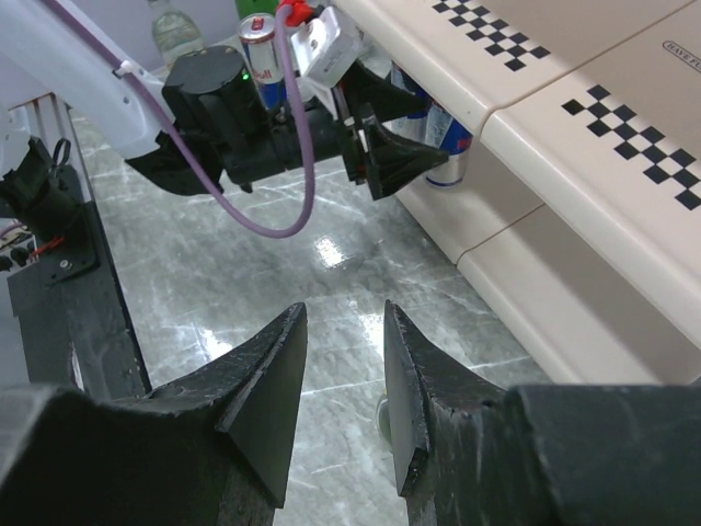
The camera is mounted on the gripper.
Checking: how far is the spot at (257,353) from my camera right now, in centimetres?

It's roughly 9.8 cm from the lens.

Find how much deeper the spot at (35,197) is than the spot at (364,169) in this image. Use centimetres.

The spot at (35,197) is 11.3 cm farther back.

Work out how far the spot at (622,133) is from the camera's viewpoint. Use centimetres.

I'd say 29.3 cm.

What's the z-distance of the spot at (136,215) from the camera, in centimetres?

Looks like 59.4 cm.

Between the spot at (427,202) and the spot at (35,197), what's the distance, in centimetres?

It's about 47.8 cm.

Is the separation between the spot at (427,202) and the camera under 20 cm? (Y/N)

N

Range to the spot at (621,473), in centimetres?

I'd say 3.0 cm.

